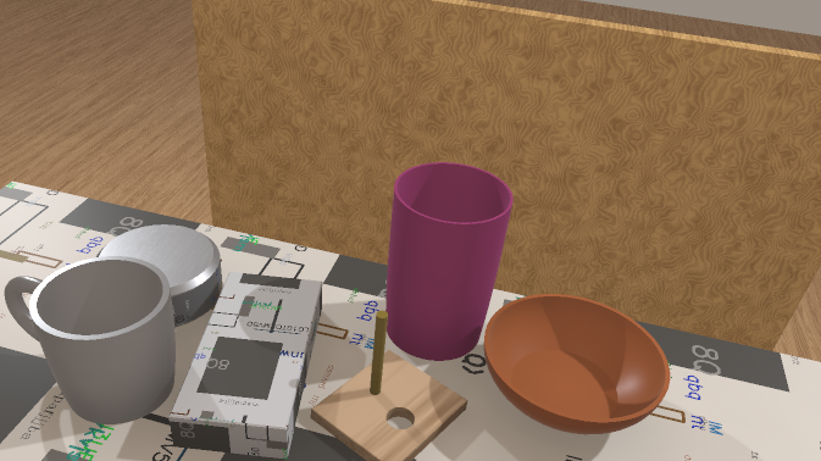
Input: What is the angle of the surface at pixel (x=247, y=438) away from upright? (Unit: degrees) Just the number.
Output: 0
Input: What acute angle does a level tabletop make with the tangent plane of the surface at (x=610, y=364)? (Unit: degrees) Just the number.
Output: 41
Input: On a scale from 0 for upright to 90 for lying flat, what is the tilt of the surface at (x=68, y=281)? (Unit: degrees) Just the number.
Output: 0
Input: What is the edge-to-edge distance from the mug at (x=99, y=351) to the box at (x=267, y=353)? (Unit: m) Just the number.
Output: 0.011
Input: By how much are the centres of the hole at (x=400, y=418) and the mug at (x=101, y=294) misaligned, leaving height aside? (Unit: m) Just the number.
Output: 0.175
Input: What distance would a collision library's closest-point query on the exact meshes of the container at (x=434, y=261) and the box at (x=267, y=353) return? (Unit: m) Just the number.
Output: 0.045
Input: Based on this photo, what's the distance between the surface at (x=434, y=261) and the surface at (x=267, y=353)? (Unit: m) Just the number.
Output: 0.117
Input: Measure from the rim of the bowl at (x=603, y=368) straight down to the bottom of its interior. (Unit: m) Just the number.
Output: 0.031
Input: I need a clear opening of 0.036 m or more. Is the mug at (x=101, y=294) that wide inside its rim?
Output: yep
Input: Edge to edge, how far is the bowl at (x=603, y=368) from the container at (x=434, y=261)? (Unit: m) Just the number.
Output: 0.008
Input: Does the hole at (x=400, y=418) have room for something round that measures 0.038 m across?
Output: nope
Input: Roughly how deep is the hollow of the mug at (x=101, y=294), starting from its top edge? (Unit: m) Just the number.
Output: 0.067
